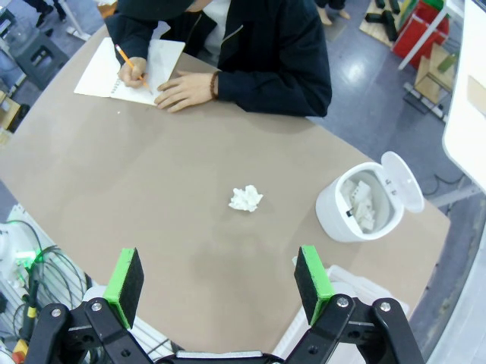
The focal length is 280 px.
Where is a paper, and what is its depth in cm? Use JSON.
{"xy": [245, 200], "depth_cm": 58.2}
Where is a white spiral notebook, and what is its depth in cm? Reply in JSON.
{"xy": [100, 81], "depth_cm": 65.7}
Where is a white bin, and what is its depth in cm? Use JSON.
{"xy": [396, 189], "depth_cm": 45.8}
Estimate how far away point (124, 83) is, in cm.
65.3
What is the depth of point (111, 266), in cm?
55.7
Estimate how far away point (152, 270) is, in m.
0.56
